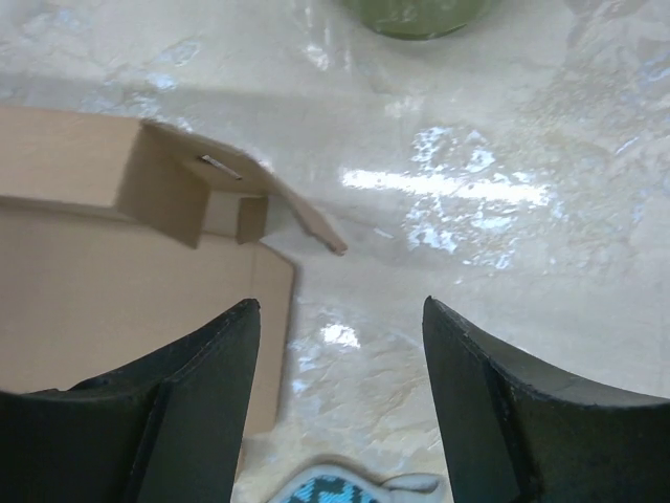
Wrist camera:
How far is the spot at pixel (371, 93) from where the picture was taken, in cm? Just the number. 25
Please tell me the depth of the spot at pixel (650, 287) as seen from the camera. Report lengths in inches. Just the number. 10
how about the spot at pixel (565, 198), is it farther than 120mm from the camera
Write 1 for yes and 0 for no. 1
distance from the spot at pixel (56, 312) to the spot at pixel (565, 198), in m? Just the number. 0.34
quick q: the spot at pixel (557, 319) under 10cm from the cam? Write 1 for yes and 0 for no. 0
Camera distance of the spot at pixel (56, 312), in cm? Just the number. 28
